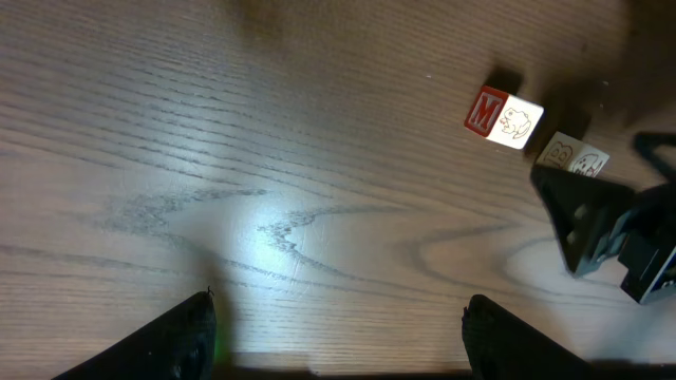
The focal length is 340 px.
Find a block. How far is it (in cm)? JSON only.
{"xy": [503, 116], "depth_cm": 21.3}
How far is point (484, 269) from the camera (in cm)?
32.0
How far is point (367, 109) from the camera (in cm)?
22.3
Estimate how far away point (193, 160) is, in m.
0.213
